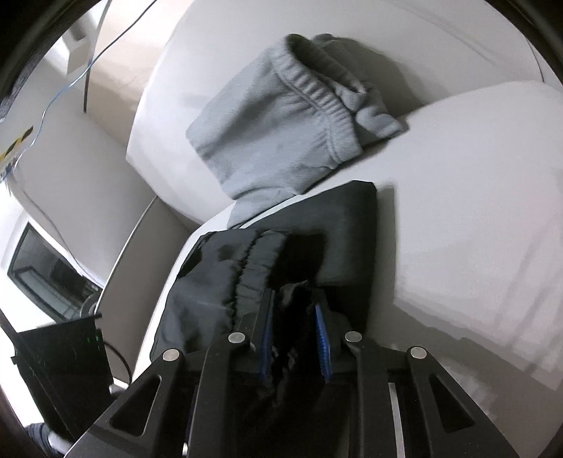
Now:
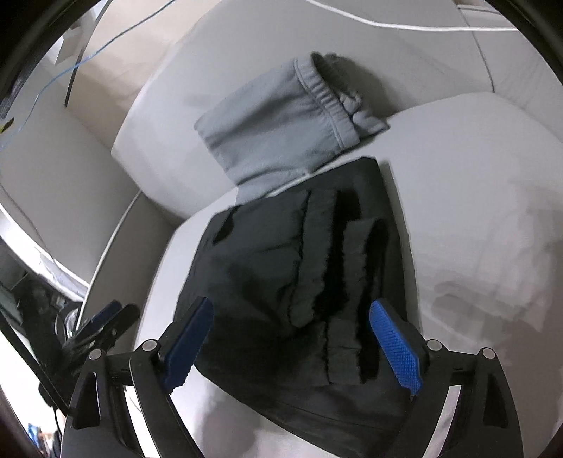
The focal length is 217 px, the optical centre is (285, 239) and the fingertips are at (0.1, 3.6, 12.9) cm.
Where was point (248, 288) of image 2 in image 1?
[191, 342]
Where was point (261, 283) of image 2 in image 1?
[201, 338]
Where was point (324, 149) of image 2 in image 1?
[313, 164]
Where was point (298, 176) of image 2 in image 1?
[288, 197]
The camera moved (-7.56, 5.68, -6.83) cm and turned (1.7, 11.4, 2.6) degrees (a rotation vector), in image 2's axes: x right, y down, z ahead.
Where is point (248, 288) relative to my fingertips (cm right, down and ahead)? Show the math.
Same point in image 1: (191, 342)
Lens distortion: too large to triangulate
Estimated depth ≈ 20.1 cm
Right of the camera ≈ -3.4 cm
Down from the camera ≈ 4.7 cm
From the fingertips = (right, down, depth) - fingertips = (-3.4, 4.7, 20.1) - (0.1, 3.6, 12.9) = (-3.5, 1.1, 7.2) cm
If I closed now, would that point be between the fingertips? no
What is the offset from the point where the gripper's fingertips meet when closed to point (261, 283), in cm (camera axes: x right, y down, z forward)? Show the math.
Same point in image 1: (201, 338)
Lens distortion: too large to triangulate
Estimated depth ≈ 19.8 cm
Right of the camera = (x - centre x) × depth / focal length = (261 - 285) × 19.8 / 217 = -2.2 cm
Down from the camera = (y - centre y) × depth / focal length = (283 - 239) × 19.8 / 217 = 4.0 cm
From the fingertips = (right, down, depth) - fingertips = (-2.2, 4.0, 19.8) - (0.1, 3.6, 12.9) = (-2.3, 0.4, 6.9) cm
If I closed now, would that point be between the fingertips? no
